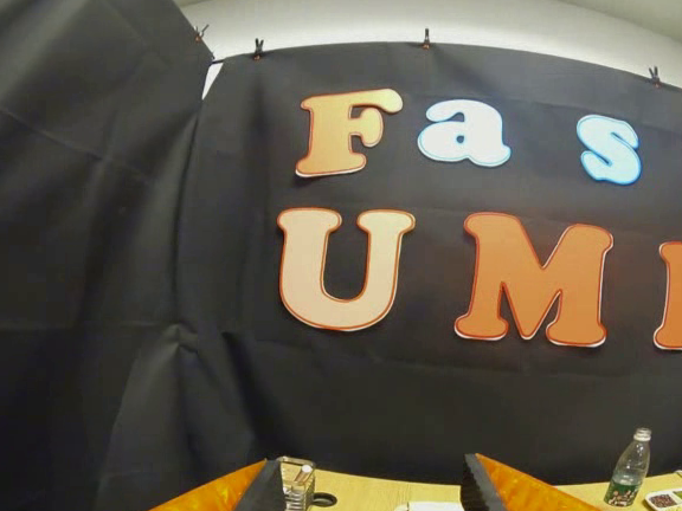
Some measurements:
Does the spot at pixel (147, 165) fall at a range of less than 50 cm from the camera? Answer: no
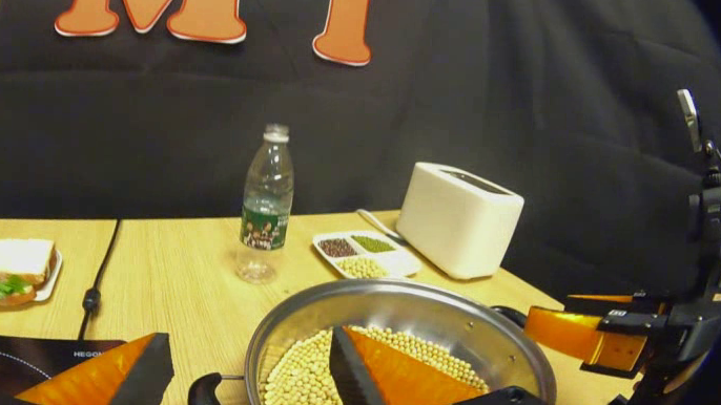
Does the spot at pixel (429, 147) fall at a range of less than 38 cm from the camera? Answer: no
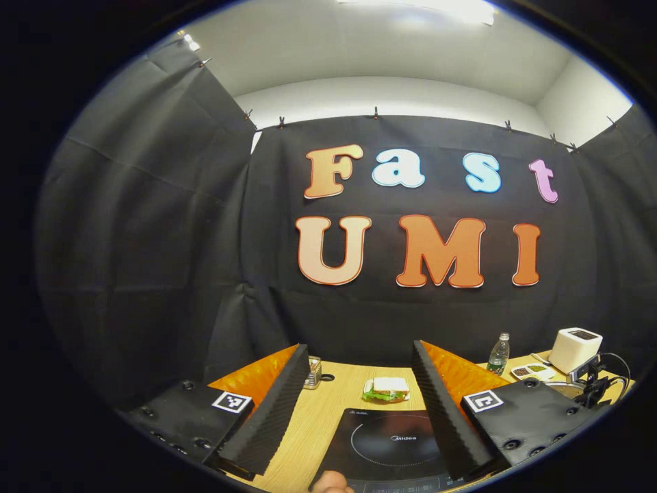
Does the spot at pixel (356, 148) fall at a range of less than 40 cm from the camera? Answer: no
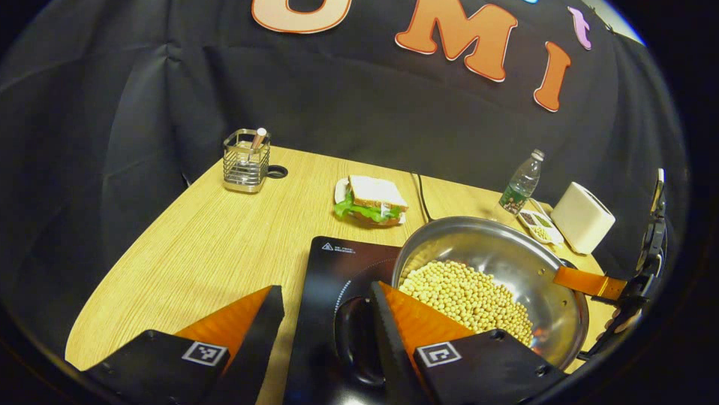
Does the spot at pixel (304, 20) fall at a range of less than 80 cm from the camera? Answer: yes
